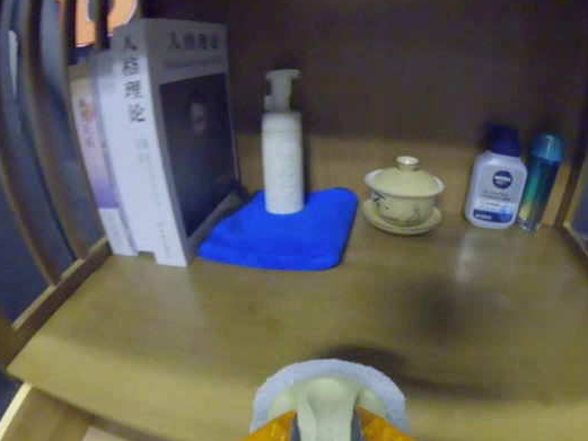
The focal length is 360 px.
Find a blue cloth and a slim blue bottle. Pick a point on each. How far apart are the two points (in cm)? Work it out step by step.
Blue cloth: at (257, 238), depth ≈ 34.5 cm
Slim blue bottle: at (543, 159), depth ≈ 34.9 cm
Difference across the image ≈ 33.6 cm
Depth difference = 34.9 − 34.5 = 0.4 cm
Total distance = √(difference across the image² + depth difference²) = √(33.6² + 0.4²) = 33.6 cm
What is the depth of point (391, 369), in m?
0.235
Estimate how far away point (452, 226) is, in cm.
41.6
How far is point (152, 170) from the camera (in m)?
0.276
